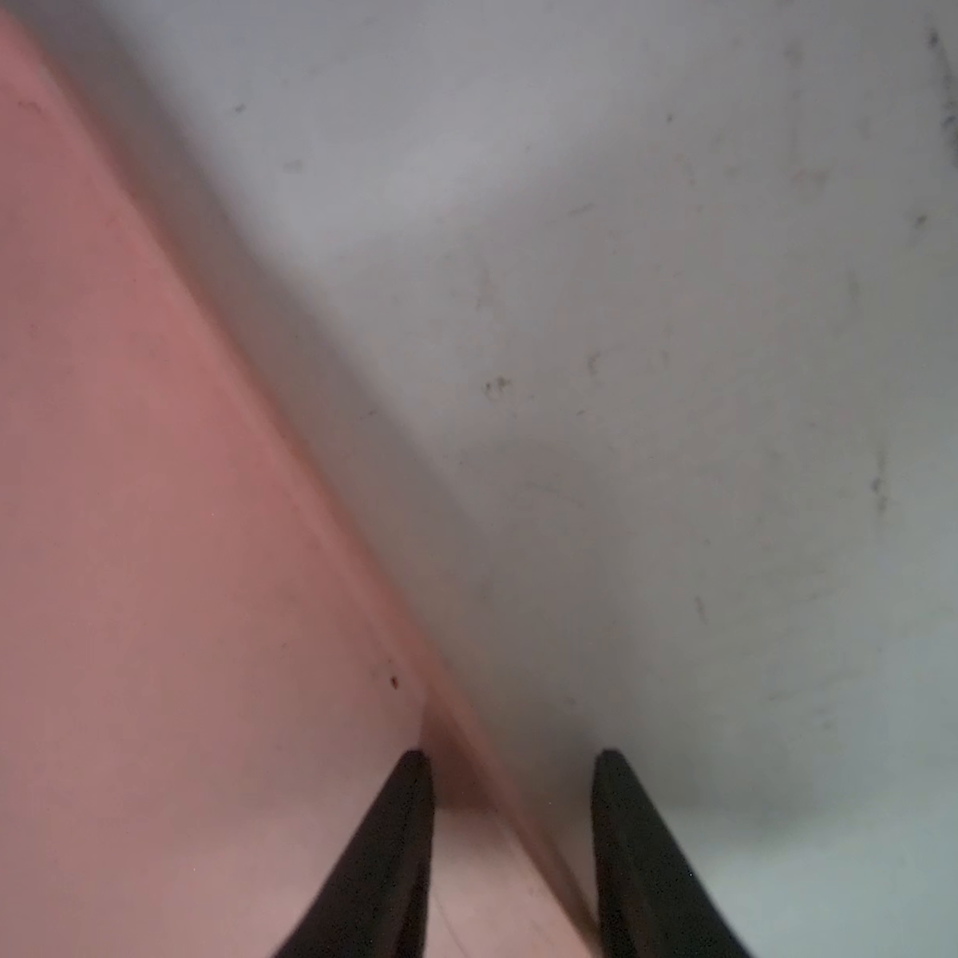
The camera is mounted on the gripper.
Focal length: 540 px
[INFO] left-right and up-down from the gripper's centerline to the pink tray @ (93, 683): left: 0.074 metres; up: 0.015 metres
